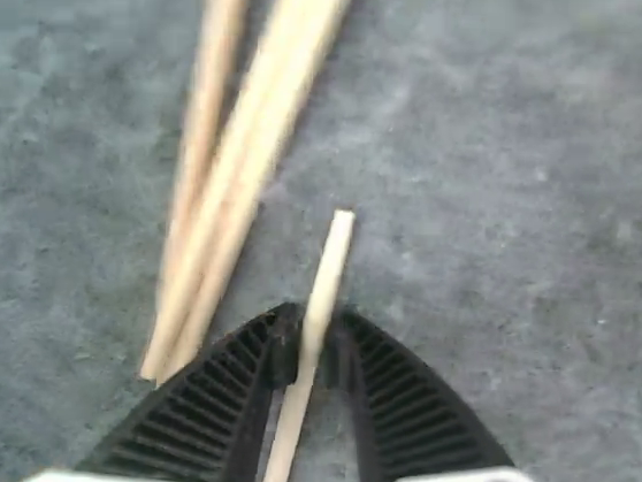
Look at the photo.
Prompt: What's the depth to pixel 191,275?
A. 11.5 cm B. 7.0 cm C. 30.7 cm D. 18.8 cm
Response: A

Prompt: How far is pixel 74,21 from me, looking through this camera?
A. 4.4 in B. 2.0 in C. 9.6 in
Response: A

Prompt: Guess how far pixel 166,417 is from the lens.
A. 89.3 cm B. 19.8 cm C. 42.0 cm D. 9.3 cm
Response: D

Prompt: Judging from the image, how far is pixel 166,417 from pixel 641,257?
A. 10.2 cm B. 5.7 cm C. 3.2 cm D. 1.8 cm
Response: A

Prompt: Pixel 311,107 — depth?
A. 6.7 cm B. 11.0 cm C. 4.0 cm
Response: B

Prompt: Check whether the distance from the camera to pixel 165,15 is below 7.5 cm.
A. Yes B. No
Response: B

